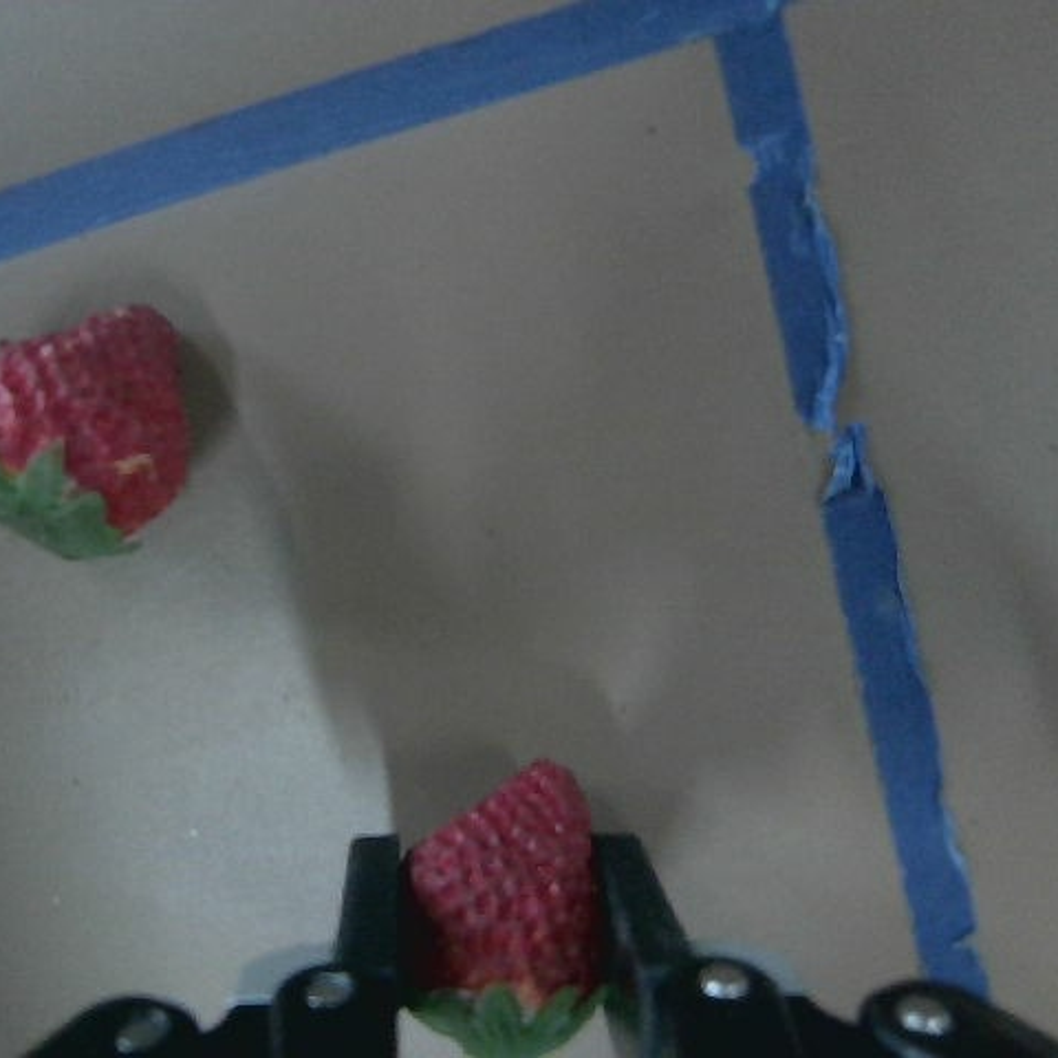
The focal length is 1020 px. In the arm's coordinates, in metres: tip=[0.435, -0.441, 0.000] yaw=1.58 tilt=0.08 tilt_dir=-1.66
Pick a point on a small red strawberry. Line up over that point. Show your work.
Small red strawberry: at (65, 439)
Where the gripper would land: (495, 900)
Gap right in the picture ≈ -0.053 m
Gap up in the picture ≈ 0.073 m
Picture right, in the arm's axes = (cos(yaw), sin(yaw)) = (cos(1.58), sin(1.58)) = (-0.009, 1.000)
Picture up, in the arm's axes = (-sin(yaw), cos(yaw)) = (-1.000, -0.009)
Move = gap right × picture right + gap up × picture up = -0.053 × (-0.009, 1.000) + 0.073 × (-1.000, -0.009) = (-0.073, -0.054) m
Goal = tip + move = (0.435, -0.441) + (-0.073, -0.054) = (0.362, -0.495) m
Distance to move = √((-0.073)² + (-0.054)²) = 0.091 m
Lined up already (within 0.02 m)? 0.091 ≥ 0.02, so no
